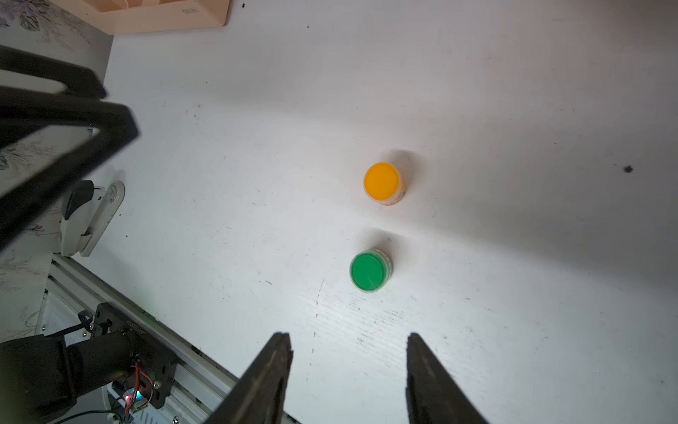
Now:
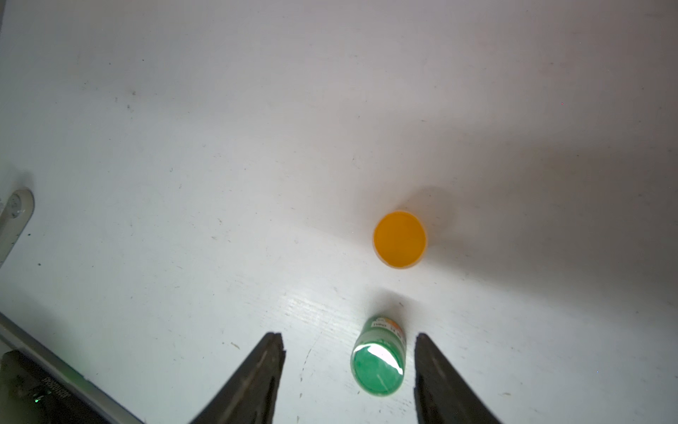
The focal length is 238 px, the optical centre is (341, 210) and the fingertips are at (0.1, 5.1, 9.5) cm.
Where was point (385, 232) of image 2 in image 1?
[372, 176]
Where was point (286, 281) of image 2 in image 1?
[306, 229]
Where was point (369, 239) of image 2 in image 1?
[362, 183]
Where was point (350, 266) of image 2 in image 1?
[352, 214]
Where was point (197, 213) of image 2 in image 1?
[242, 187]
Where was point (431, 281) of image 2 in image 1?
[410, 219]
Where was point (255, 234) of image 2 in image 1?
[284, 198]
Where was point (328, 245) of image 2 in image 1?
[336, 200]
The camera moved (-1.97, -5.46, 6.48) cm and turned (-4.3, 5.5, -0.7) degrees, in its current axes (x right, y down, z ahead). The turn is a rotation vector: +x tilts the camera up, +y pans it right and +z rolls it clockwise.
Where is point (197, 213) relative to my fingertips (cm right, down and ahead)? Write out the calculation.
Match in image 1: (242, 187)
Lens distortion: small
Without the rotation = (242, 187) rotated by (4.3, -5.5, 0.7) degrees = (213, 166)
Parallax in y = 166 - 213 = -47 px
Pixels from centre = 166 - 210 = -44 px
Depth = (focal length × move down - pixels from centre × move ahead) / parallax = (238 × (-5.46) - (-44) × 6.48) / (-47) = (-1299.48 - (-285.12)) / (-47) = -1014.36 / (-47) = 21.6 cm
Right of the camera = (x - centre x) × depth / focal length = (197 - 341) × 21.6 / 238 = -13.1 cm
Down from the camera = (y - centre y) × depth / focal length = (213 - 210) × 21.6 / 238 = 0.3 cm
From the fingertips = (right, down, depth) - fingertips = (-13.1, 0.3, 21.6) - (0.1, 5.1, 9.5) = (-13.2, -4.8, 12.1) cm
Would the fingertips close on that exact spot? no
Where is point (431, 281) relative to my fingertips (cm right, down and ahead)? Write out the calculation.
Match in image 1: (410, 219)
Lens distortion: small
Without the rotation = (410, 219) rotated by (4.3, -5.5, 0.7) degrees = (386, 202)
Parallax in y = 202 - 281 = -79 px
Pixels from centre = 202 - 210 = -8 px
Depth = (focal length × move down - pixels from centre × move ahead) / parallax = (238 × (-5.46) - (-8) × 6.48) / (-79) = (-1299.48 - (-51.84)) / (-79) = -1247.64 / (-79) = 15.8 cm
Right of the camera ≈ 6.0 cm
Down from the camera ≈ 4.4 cm
From the fingertips = (right, down, depth) - fingertips = (6.0, 4.4, 15.8) - (0.1, 5.1, 9.5) = (5.9, -0.7, 6.3) cm
Would the fingertips close on that exact spot? no
